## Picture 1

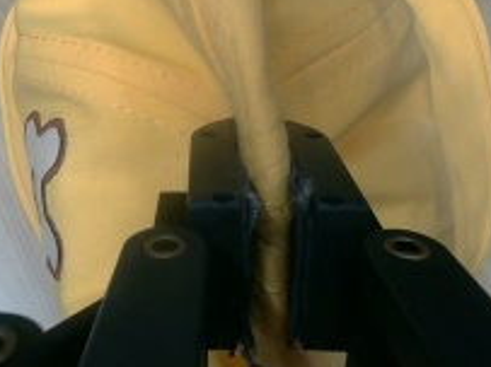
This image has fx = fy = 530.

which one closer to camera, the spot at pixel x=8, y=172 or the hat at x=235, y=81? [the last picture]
The hat at x=235, y=81 is nearer the lens.
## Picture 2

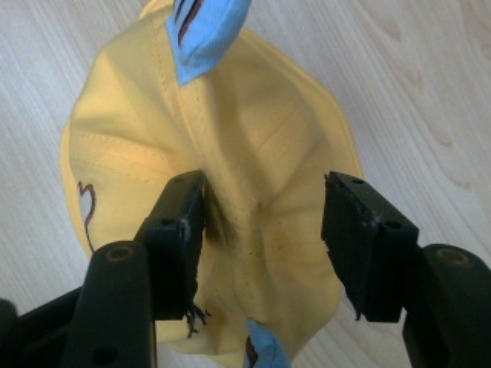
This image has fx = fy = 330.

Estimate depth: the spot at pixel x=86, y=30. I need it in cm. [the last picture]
It's roughly 21.1 centimeters from the lens.
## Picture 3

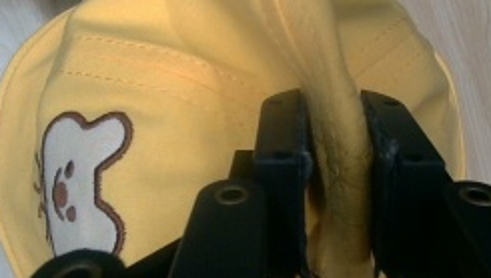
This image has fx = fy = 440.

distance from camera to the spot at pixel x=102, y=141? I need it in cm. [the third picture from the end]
The depth is 13.0 centimeters.
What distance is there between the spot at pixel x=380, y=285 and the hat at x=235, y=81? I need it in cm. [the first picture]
I'd say 4.3 centimeters.
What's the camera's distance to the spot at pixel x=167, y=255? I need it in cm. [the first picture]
The spot at pixel x=167, y=255 sits about 7.1 centimeters away.
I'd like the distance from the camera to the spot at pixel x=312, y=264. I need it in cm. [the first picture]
8.2 centimeters from the camera.
